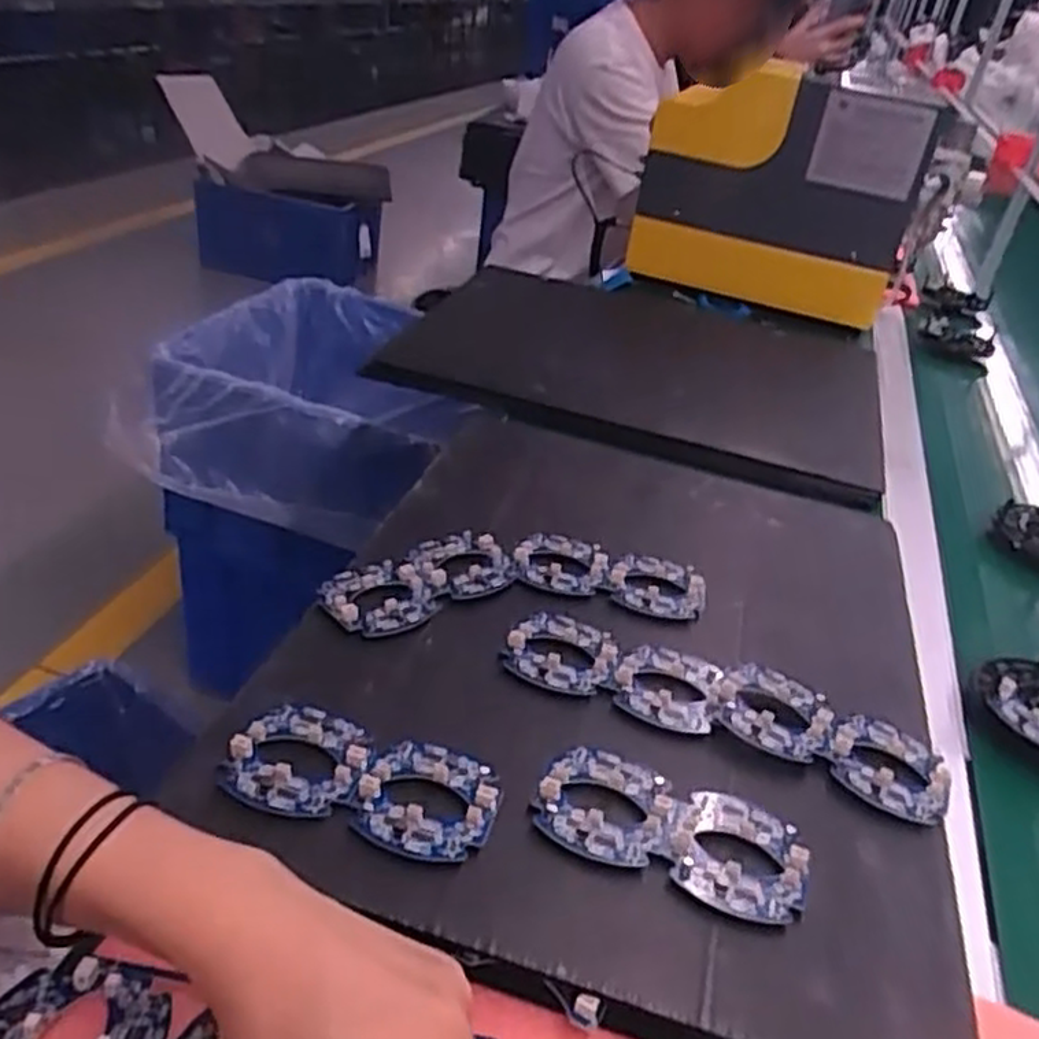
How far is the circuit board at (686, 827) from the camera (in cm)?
43.8
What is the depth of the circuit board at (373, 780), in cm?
43.7
